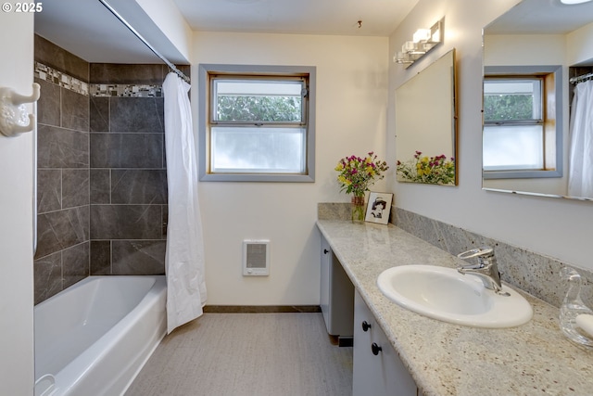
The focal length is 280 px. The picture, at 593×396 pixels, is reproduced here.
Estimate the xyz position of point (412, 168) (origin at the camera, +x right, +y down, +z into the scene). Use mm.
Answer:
(802, -204, 1964)

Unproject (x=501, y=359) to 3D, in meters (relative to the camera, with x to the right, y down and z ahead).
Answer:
(0.47, 0.37, 0.65)

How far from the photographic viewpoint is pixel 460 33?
147cm

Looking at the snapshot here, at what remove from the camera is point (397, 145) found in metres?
2.20

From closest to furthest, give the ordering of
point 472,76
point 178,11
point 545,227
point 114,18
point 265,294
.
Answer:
point 545,227
point 472,76
point 114,18
point 178,11
point 265,294

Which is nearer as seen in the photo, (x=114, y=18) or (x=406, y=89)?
(x=114, y=18)

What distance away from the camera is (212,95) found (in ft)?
8.11

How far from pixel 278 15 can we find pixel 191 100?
95 cm

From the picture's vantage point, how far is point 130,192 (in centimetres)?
238

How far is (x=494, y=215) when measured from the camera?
1230mm

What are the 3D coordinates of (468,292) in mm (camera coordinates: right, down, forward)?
(657, 361, 1088)

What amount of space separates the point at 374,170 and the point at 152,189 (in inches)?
72.6

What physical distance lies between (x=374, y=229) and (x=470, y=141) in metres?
0.90

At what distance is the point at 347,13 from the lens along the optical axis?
205 centimetres

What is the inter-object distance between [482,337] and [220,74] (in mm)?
2491

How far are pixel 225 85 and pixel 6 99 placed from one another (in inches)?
75.6

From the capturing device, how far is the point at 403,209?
2.11 meters

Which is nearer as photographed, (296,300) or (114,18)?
(114,18)

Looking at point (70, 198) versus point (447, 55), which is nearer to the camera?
point (447, 55)

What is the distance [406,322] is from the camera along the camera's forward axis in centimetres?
81

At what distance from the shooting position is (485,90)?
49.7 inches

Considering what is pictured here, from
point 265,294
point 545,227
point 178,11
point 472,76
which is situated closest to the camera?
point 545,227

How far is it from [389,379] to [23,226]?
3.86 ft
